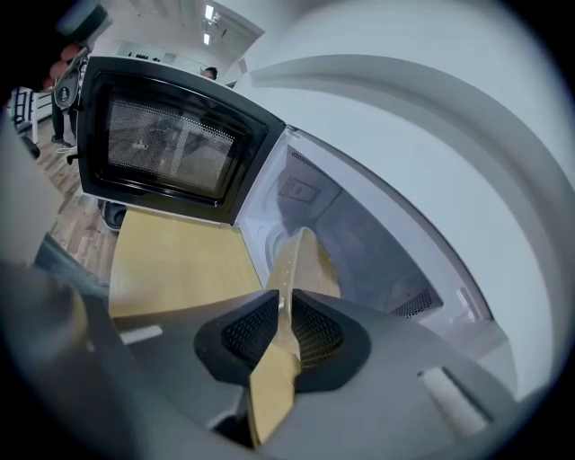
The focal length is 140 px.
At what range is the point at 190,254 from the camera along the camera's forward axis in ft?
0.680

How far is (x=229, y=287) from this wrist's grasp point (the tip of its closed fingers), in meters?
0.147

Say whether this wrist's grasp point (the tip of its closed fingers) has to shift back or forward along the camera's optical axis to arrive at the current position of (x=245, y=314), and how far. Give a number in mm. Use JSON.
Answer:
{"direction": "back", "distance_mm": 38}

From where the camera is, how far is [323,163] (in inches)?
6.11

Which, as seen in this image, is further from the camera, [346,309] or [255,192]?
[255,192]

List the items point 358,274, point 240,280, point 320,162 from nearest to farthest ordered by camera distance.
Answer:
point 320,162 → point 240,280 → point 358,274

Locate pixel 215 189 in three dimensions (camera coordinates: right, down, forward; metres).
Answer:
(-0.142, -0.073, 0.243)

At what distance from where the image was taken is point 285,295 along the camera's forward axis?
0.376ft

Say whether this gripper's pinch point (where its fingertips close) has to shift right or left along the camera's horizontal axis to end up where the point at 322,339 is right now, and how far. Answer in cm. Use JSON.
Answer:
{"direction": "right", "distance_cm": 2.8}

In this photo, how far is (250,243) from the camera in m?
0.270

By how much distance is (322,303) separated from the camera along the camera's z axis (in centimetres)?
7.9

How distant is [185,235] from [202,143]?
17.0cm

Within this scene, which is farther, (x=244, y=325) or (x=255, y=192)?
(x=255, y=192)

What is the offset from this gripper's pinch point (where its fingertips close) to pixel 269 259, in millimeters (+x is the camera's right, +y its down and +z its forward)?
(-27, 9, 141)

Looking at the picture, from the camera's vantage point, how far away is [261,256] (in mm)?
246

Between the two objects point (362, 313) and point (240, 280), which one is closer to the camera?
point (362, 313)

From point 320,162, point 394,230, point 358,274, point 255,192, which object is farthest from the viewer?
point 358,274

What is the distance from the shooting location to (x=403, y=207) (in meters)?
0.093

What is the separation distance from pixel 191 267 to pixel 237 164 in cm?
19.3

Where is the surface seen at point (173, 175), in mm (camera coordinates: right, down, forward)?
(-203, -91, 193)

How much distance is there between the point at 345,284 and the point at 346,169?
303 millimetres

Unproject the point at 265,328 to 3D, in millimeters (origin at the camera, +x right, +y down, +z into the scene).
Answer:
(-16, 77, 88)

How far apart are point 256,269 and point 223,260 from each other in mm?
66

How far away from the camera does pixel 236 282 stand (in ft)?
0.736

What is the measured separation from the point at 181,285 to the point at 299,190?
0.332 metres

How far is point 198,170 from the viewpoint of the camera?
0.207 m

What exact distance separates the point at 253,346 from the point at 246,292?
0.160 meters
